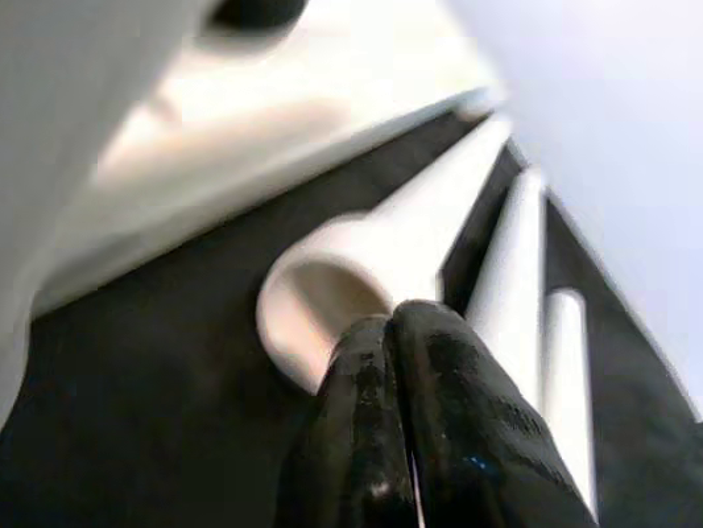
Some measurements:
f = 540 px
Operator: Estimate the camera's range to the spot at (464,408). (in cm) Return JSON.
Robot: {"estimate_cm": 6.3}
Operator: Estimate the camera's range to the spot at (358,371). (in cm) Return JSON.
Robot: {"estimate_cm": 7.3}
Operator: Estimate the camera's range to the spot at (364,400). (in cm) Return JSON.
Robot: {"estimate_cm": 6.7}
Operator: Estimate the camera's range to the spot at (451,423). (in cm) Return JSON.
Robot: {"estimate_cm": 6.2}
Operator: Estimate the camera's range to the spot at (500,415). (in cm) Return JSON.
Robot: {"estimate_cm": 6.2}
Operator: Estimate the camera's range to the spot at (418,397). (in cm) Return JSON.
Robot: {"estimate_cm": 6.7}
